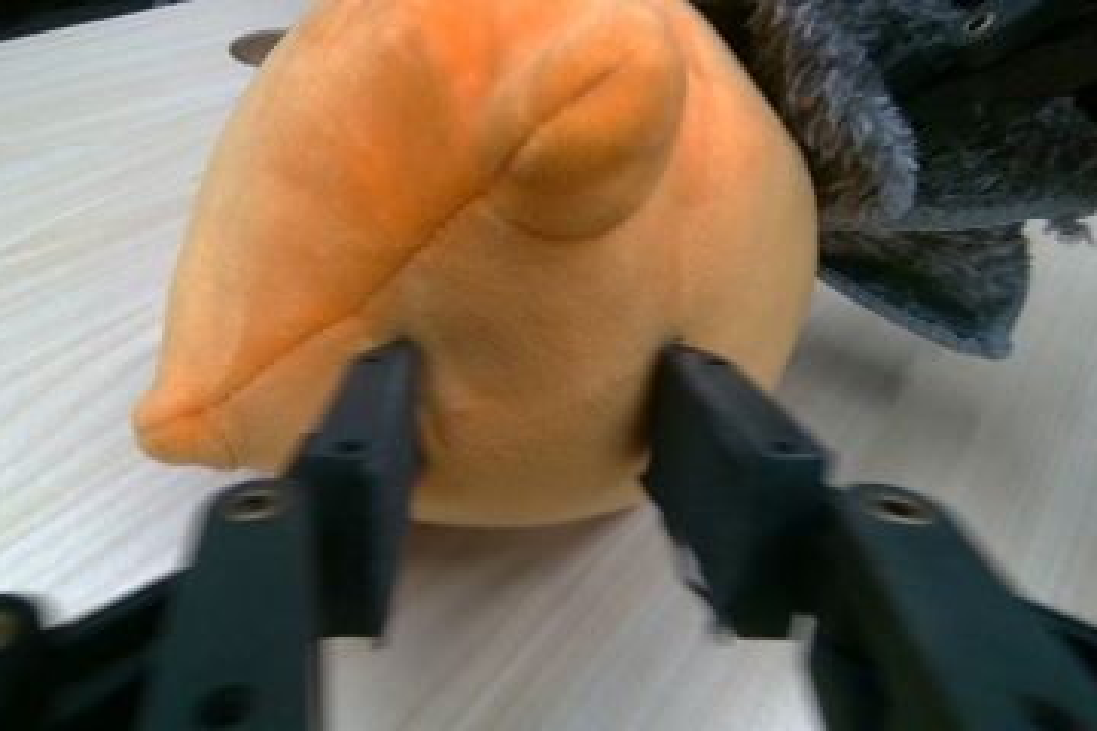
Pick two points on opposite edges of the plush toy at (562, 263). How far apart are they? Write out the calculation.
True span ≈ 12.1 cm
Endpoints: (178, 263), (815, 263)
Apparent span = 815 - 178 = 637 px
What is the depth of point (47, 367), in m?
0.189
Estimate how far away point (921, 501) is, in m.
0.070
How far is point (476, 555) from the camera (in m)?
0.162
